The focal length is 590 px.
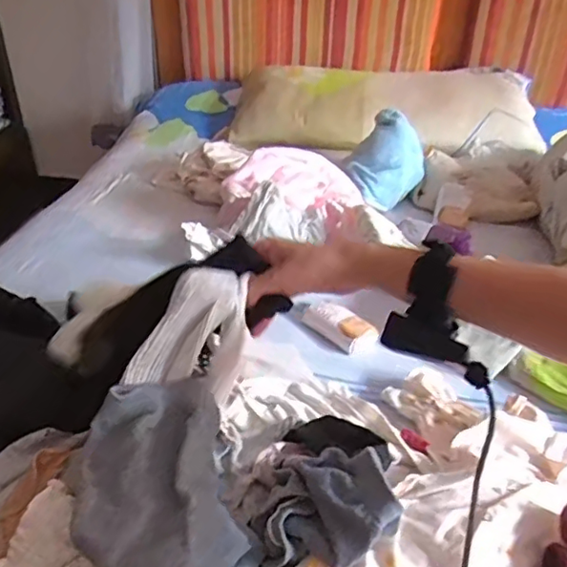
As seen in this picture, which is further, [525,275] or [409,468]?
[409,468]

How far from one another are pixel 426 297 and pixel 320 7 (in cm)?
121.2

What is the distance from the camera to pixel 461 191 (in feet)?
3.508

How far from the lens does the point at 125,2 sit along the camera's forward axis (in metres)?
1.502

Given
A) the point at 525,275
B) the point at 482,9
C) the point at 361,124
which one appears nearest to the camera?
the point at 525,275

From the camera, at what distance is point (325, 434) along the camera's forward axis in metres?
0.584

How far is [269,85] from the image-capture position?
1.486 metres

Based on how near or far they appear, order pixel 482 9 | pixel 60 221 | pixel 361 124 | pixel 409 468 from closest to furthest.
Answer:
pixel 409 468 → pixel 60 221 → pixel 361 124 → pixel 482 9

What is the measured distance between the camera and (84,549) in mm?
428

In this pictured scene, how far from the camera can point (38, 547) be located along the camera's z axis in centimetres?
44.6

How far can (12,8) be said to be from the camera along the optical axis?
171.6 cm

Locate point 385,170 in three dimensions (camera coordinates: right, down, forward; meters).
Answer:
(0.187, -0.208, 1.088)

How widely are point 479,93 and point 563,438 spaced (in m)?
0.972

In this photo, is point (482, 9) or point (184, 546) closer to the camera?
point (184, 546)

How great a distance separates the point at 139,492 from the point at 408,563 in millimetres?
214

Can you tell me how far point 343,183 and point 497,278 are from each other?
1.939 feet

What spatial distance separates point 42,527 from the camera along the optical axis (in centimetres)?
45.2

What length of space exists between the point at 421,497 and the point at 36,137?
184.9cm

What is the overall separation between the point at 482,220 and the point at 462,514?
706 millimetres

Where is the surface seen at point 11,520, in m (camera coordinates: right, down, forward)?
(-0.220, 0.192, 0.481)

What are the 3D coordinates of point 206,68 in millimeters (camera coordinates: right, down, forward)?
(-211, -590, 1625)

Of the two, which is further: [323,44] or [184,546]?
[323,44]

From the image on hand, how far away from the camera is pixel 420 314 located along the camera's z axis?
19.36 inches
